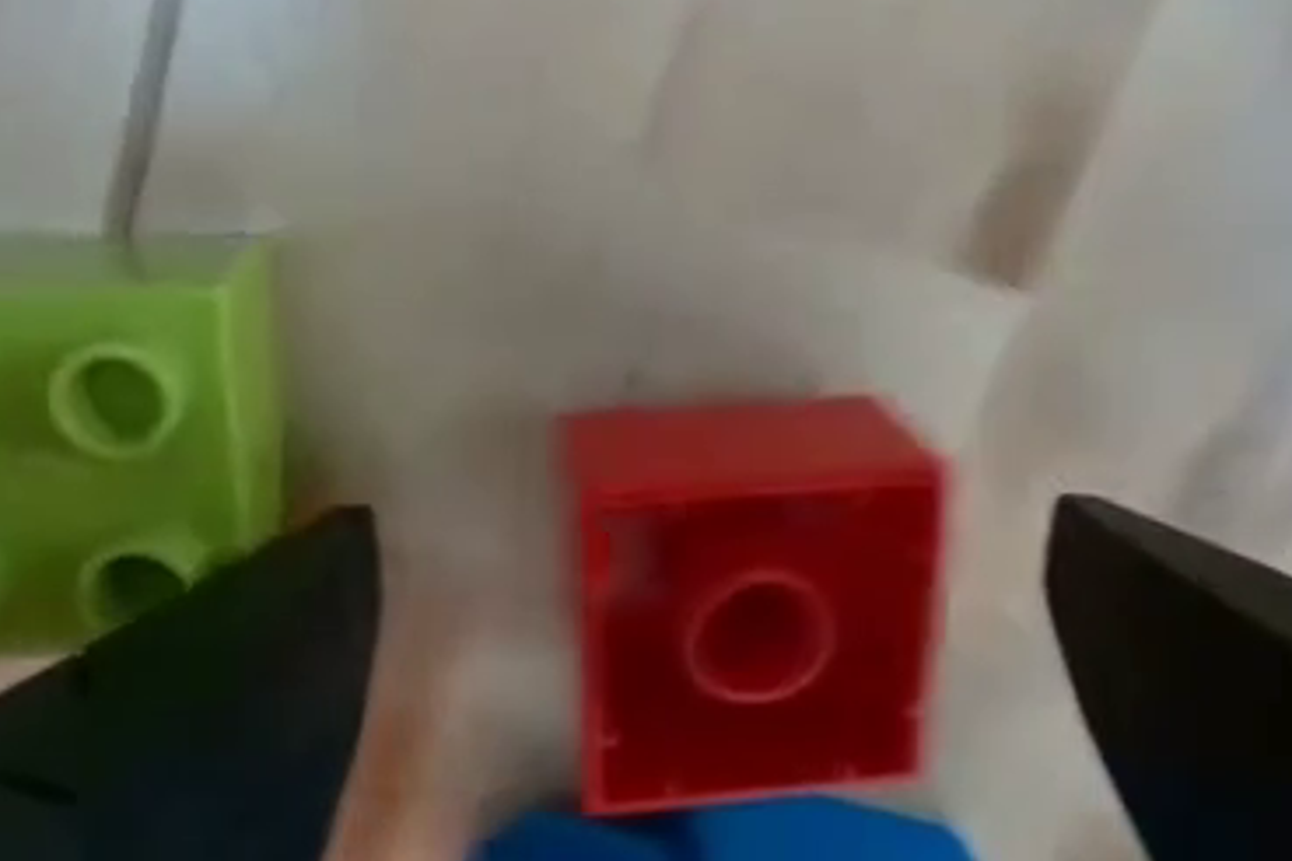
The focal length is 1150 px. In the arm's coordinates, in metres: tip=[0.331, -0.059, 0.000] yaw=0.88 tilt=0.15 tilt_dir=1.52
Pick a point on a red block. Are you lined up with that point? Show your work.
Red block: at (758, 505)
Going straight down, the gripper lands at: (740, 565)
Gap right in the picture: about -0.001 m
Gap up in the picture: about 0.009 m
Picture right, in the arm's axes = (cos(yaw), sin(yaw)) = (cos(0.88), sin(0.88)) = (0.637, 0.771)
Picture up, in the arm's axes = (-sin(yaw), cos(yaw)) = (-0.771, 0.637)
Move = gap right * picture right + gap up * picture up = -0.001 * (0.637, 0.771) + 0.009 * (-0.771, 0.637) = (-0.008, 0.005) m
Goal = tip + move = (0.331, -0.059) + (-0.008, 0.005) = (0.323, -0.054) m
Distance to move = sqrt((-0.008)^2 + 0.005^2) = 0.009 m
Lined up (within 0.02 m)? 0.009 < 0.02, so yes
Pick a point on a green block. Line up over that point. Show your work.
Green block: at (43, 376)
Going straight down, the gripper lands at: (740, 565)
Gap right in the picture: about -0.058 m
Gap up in the picture: about 0.023 m
Picture right, in the arm's axes = (cos(yaw), sin(yaw)) = (cos(0.88), sin(0.88)) = (0.637, 0.771)
Picture up, in the arm's axes = (-sin(yaw), cos(yaw)) = (-0.771, 0.637)
Move = gap right * picture right + gap up * picture up = -0.058 * (0.637, 0.771) + 0.023 * (-0.771, 0.637) = (-0.055, -0.030) m
Goal = tip + move = (0.331, -0.059) + (-0.055, -0.030) = (0.276, -0.089) m
Distance to move = sqrt((-0.055)^2 + (-0.030)^2) = 0.063 m
Lined up before the move (within 0.02 m)? 0.063 >= 0.02, so no
